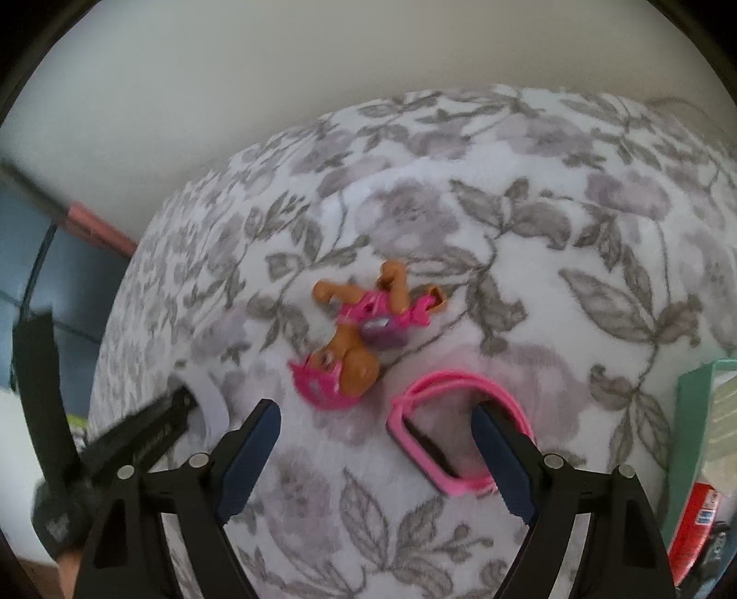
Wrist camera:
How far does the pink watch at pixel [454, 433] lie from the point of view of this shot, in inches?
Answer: 4.7 in
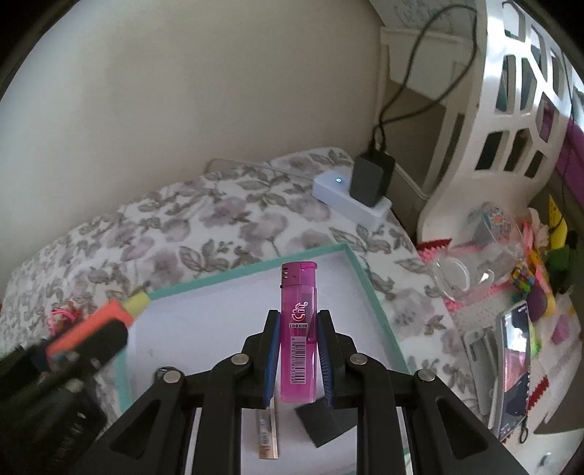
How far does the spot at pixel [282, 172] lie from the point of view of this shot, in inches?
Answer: 15.1 in
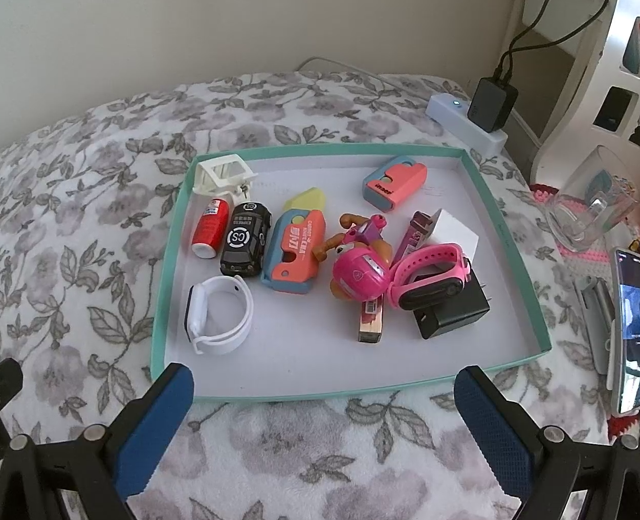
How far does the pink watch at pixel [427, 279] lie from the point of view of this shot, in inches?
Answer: 7.8 in
